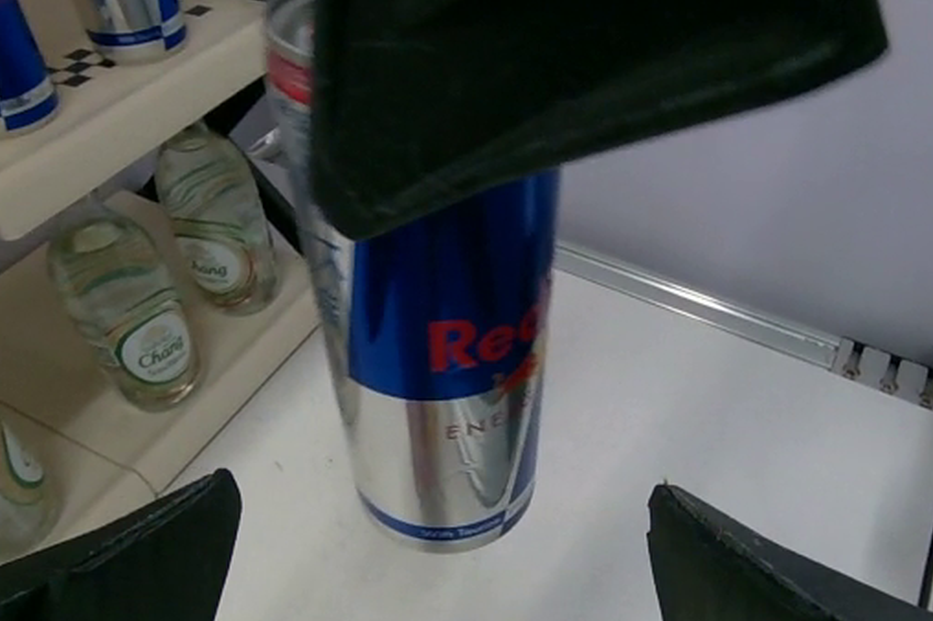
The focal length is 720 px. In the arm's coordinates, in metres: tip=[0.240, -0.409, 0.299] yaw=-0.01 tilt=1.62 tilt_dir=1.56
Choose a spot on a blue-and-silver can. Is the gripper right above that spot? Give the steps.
Blue-and-silver can: pixel (127, 4)
Going straight down, the gripper lands at: (440, 498)
Gap right in the image ≈ -0.173 m
Gap up in the image ≈ 0.312 m
Image right, in the arm's axes = (cos(yaw), sin(yaw)) = (cos(-0.01), sin(-0.01)) = (1.000, -0.010)
Image up, in the arm's axes = (-sin(yaw), cos(yaw)) = (0.010, 1.000)
Move = gap right × image right + gap up × image up = -0.173 × (1.000, -0.010) + 0.312 × (0.010, 1.000) = (-0.170, 0.314) m
Goal = tip + move = (0.240, -0.409) + (-0.170, 0.314) = (0.070, -0.095) m
Distance to move = √((-0.170)² + 0.314²) = 0.357 m
Lined up (within 0.02 m)? 0.357 ≥ 0.02, so no
